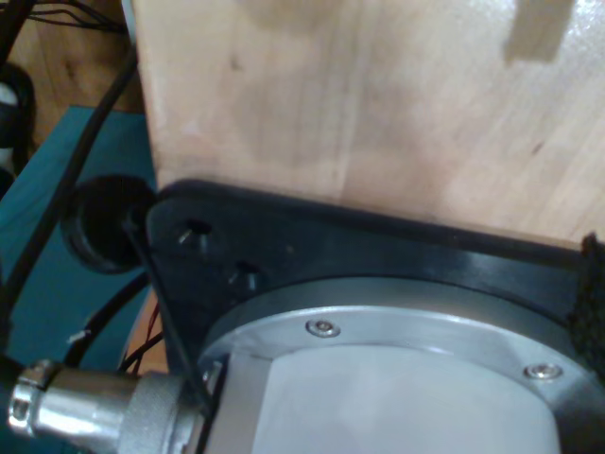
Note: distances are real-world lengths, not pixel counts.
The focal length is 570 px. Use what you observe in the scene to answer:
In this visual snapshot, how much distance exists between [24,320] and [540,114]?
2.896ft

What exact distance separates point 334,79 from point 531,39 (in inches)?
1.22

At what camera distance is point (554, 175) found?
0.348 ft

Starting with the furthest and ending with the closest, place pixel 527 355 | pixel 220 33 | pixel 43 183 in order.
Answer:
pixel 43 183 > pixel 527 355 > pixel 220 33

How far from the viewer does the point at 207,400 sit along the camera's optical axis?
0.468 feet

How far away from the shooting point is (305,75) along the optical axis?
9.8 cm

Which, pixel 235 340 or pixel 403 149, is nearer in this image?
pixel 403 149

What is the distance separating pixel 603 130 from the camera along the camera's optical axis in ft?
0.32

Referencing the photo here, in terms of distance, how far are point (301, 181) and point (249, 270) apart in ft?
0.10

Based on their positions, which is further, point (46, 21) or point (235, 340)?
point (46, 21)

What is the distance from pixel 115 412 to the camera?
14.7 centimetres

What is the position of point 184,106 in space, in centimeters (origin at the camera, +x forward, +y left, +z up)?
(10.8, 2.2, 2.3)

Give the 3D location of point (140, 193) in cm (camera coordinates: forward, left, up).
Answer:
(13.7, 3.8, 0.9)

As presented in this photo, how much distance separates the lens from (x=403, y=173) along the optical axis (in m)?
0.11

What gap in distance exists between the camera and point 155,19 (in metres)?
0.10

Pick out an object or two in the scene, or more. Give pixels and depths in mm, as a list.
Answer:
- wooden board (378, 103): 100 mm
- black base plate (378, 254): 124 mm

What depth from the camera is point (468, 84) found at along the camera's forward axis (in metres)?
0.09
